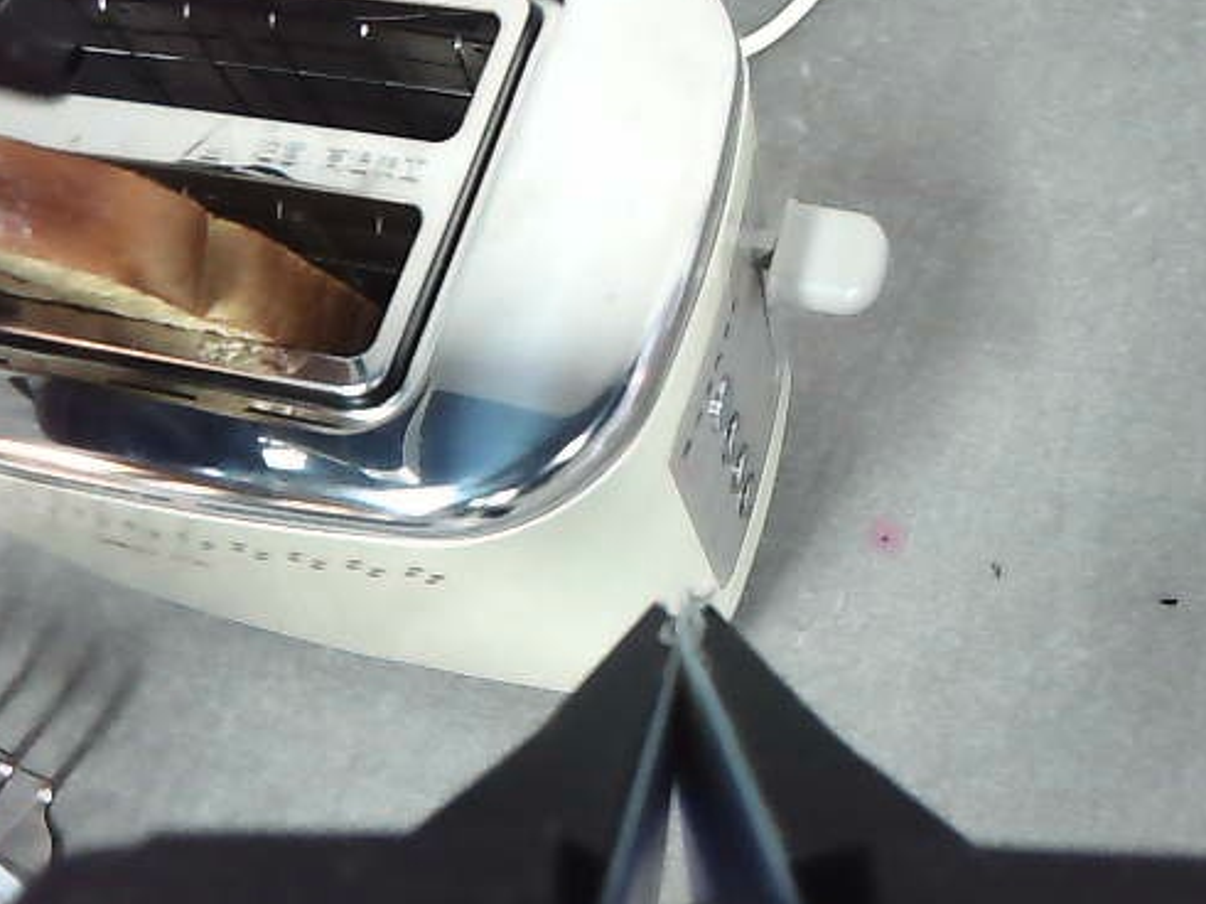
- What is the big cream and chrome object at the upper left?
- A toaster
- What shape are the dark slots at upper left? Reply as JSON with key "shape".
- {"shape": "rectangular"}
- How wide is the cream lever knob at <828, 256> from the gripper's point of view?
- 2.8 cm
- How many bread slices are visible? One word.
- One
